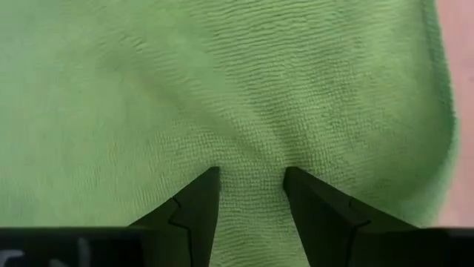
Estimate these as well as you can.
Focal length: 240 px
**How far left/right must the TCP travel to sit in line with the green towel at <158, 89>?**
4.3 centimeters left or so.

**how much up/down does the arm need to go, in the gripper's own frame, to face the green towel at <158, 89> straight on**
Nudge it 3.7 centimeters up.

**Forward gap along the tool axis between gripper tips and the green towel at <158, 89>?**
0.8 centimeters.

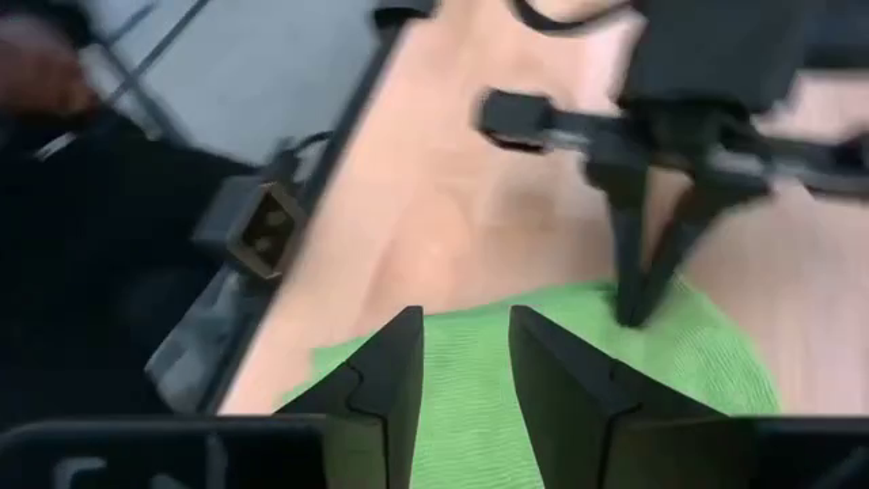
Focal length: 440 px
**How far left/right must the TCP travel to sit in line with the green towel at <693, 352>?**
11.2 centimeters right or so.

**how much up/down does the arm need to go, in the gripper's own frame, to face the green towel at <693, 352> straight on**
Nudge it 6.5 centimeters down.

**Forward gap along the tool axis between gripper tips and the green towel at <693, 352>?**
8.2 centimeters.

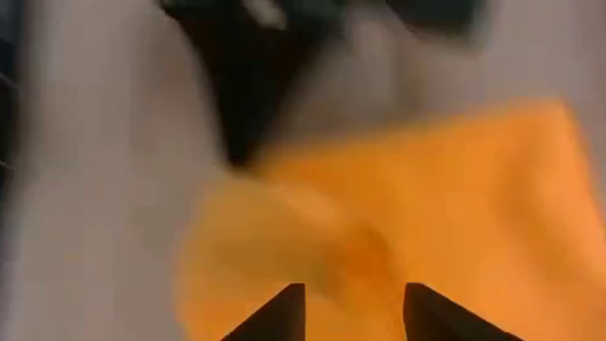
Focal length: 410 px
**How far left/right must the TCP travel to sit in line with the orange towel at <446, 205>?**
5.2 centimeters right or so.

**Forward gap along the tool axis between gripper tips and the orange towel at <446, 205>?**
10.3 centimeters.

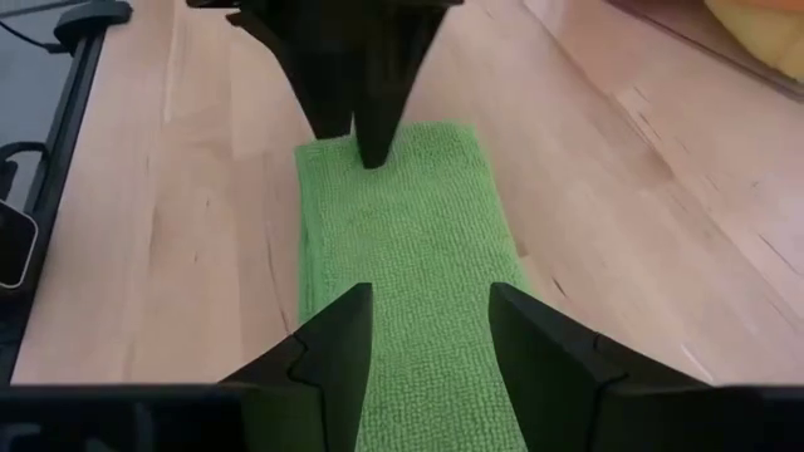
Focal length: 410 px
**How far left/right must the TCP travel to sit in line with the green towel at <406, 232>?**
0.8 centimeters left or so.

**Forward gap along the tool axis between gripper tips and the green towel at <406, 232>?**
10.0 centimeters.

